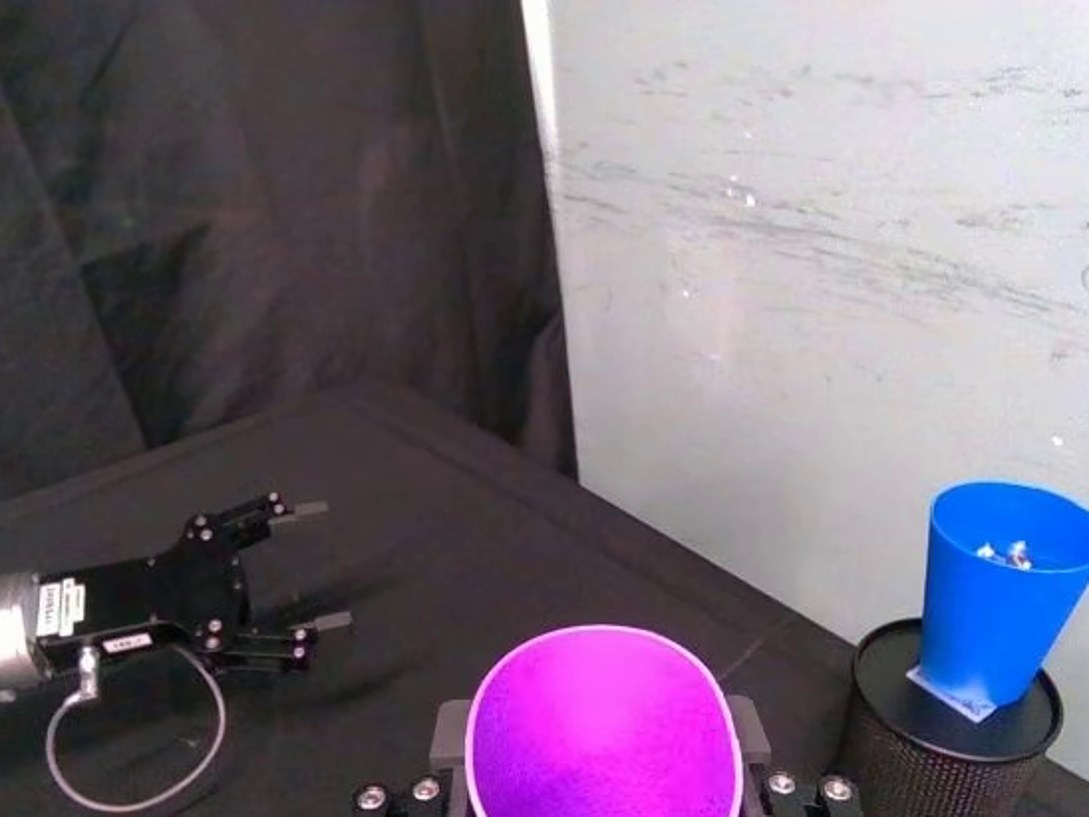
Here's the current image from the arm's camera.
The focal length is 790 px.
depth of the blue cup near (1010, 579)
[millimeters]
Approximately 288 mm.

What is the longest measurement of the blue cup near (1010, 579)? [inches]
Approximately 3.9 in.

